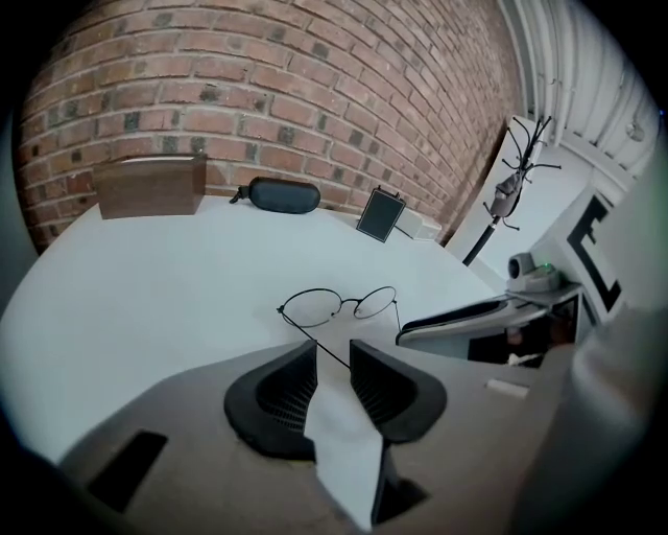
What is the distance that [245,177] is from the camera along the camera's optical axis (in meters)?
0.325

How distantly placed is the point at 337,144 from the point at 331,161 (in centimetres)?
5.0

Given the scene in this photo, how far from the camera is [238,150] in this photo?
0.914 feet

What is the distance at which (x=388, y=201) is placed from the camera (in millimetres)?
354

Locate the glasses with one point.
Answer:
(338, 307)

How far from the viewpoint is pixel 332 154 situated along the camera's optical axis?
0.388 meters

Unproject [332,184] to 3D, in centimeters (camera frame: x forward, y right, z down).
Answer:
(45.3, -0.8, -24.5)

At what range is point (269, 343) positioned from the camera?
0.413 feet

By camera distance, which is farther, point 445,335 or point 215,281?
point 215,281

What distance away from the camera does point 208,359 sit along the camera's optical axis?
0.093 metres

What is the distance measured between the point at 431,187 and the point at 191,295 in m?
0.955

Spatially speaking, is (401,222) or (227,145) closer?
(227,145)

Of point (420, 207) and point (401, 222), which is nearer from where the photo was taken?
point (401, 222)

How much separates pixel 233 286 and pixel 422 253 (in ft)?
1.680

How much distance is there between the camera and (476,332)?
0.233ft

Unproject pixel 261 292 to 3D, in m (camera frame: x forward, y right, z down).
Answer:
(0.164, -0.081, 0.031)

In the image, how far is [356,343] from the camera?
10.2 centimetres
